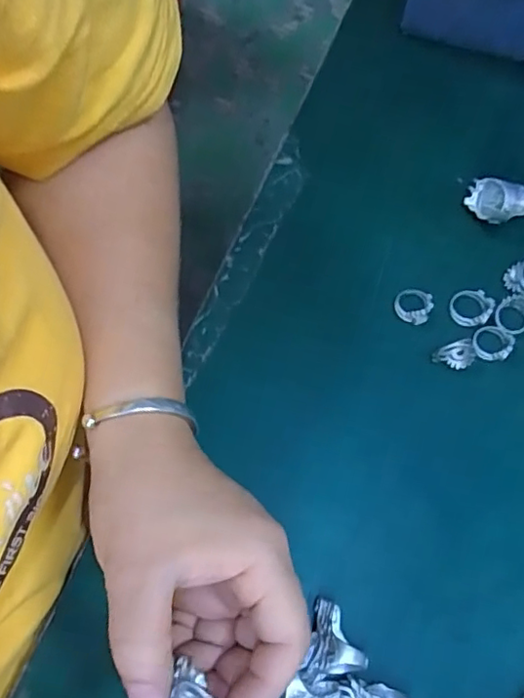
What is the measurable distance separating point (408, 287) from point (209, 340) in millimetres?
122

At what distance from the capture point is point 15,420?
0.626ft

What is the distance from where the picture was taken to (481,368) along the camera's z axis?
332 millimetres

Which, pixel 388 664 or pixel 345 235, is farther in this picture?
pixel 345 235

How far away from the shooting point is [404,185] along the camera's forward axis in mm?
387

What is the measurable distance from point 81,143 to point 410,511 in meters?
0.234

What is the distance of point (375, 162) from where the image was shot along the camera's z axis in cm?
39.3

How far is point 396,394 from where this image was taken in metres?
0.329

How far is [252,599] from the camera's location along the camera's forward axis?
7.62 inches

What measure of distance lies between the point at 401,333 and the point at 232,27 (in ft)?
4.539

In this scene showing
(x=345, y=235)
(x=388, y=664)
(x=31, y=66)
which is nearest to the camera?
(x=31, y=66)

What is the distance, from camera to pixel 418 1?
41.1cm

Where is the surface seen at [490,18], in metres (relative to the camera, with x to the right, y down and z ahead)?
(0.142, -0.194, 0.403)

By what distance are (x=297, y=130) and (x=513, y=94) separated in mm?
143

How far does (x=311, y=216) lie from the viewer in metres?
0.380

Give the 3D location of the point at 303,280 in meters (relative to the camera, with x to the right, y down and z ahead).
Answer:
(0.026, -0.034, 0.359)

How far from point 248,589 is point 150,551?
3.8 cm

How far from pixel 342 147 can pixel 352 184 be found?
0.083 ft

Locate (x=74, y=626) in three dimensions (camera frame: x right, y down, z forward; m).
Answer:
(-0.097, 0.146, 0.271)

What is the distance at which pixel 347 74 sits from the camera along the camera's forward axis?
42.3 centimetres

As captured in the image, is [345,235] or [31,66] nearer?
[31,66]

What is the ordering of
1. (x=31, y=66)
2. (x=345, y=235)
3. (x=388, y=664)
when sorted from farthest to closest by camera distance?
1. (x=345, y=235)
2. (x=388, y=664)
3. (x=31, y=66)
